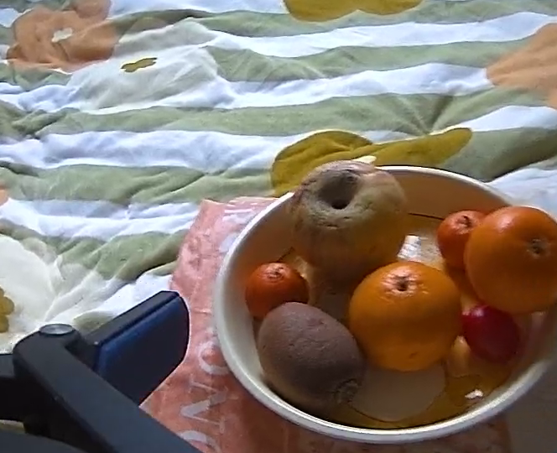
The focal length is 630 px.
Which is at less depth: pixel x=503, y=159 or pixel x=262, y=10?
pixel x=503, y=159
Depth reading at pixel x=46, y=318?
67.1 centimetres
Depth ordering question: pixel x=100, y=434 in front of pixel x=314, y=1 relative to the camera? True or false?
true
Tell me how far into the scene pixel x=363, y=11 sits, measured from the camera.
104.9 centimetres
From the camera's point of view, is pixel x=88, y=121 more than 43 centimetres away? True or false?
true
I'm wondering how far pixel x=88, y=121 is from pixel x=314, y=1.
46.7 centimetres
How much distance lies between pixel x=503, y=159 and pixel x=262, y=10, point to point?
57.6 centimetres
